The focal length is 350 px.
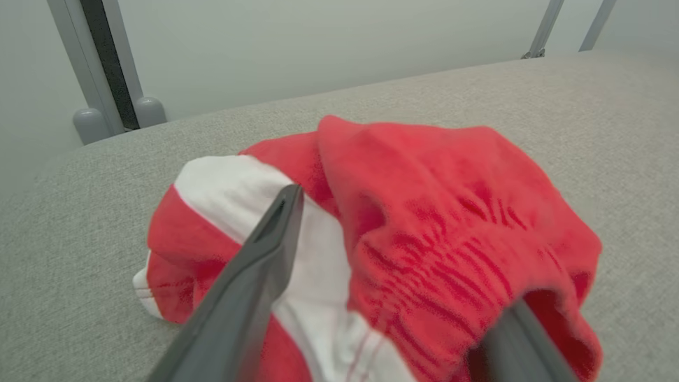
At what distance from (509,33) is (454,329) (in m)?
1.042

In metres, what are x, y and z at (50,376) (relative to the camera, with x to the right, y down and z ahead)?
(-0.124, 0.080, 0.151)

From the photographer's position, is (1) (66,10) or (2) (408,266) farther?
(1) (66,10)

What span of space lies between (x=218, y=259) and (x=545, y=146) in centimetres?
27.5

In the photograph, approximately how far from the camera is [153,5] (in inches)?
18.48

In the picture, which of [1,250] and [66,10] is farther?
[66,10]

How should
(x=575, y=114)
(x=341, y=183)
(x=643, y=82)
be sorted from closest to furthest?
(x=341, y=183)
(x=575, y=114)
(x=643, y=82)

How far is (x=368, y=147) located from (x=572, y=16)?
1149 mm

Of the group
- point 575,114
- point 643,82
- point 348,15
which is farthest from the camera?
point 348,15

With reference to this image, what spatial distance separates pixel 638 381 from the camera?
0.144 meters

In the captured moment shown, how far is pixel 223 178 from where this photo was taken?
0.134 metres

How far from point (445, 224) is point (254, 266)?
0.044 meters

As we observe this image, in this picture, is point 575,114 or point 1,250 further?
point 575,114

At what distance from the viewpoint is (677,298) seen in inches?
6.90

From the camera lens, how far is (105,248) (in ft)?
0.648

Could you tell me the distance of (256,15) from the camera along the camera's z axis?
54.3cm

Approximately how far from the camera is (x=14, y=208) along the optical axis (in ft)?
0.791

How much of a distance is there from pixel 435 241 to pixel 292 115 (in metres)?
0.265

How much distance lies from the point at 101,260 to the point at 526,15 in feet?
3.522

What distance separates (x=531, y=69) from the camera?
0.448 metres

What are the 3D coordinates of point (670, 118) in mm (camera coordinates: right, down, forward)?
(372, -81, 341)

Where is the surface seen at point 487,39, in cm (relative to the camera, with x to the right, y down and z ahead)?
(39.0, -40.2, 85.6)

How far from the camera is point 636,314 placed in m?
0.167
